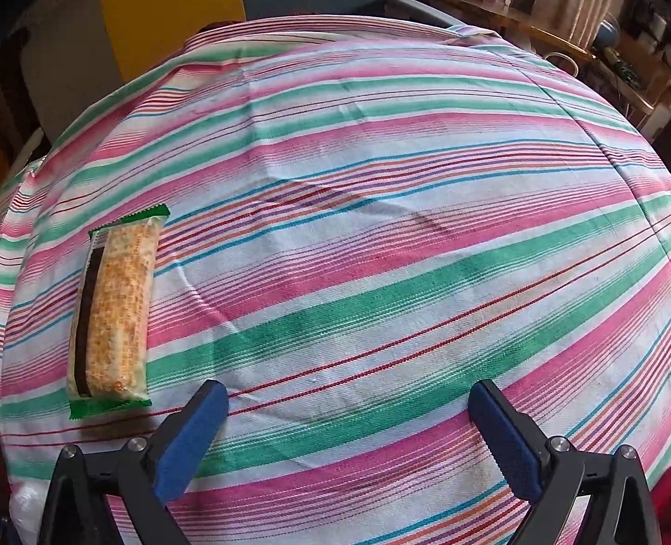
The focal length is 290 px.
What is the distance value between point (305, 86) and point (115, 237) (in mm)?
196

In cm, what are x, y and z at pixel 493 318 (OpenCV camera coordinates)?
(7.5, 2.1, 12.0)

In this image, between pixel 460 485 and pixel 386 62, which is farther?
pixel 386 62

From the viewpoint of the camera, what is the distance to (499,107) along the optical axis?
8.09 inches

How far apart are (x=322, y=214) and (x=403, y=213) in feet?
0.141

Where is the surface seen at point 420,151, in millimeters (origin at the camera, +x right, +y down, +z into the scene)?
(55, -81, 173)

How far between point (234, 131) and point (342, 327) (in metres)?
0.171

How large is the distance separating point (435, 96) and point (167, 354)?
0.272m

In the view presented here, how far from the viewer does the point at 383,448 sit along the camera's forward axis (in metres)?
0.098

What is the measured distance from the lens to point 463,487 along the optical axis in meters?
0.086

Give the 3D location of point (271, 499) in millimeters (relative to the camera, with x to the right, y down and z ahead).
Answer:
(-28, 92, 88)

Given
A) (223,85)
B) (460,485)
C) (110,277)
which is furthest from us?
(223,85)

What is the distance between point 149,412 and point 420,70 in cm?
35.1

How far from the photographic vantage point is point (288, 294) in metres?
0.131

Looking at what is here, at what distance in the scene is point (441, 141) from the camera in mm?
178

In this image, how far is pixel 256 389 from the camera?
0.366 ft

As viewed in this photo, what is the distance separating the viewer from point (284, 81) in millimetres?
225

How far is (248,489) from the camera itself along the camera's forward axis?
0.091 meters

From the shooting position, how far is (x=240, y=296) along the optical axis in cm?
13.1

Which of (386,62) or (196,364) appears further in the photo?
(386,62)

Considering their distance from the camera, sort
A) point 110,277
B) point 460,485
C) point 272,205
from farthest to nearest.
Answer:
point 272,205, point 110,277, point 460,485

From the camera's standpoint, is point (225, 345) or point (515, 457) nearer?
point (515, 457)

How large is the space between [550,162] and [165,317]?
0.288 meters
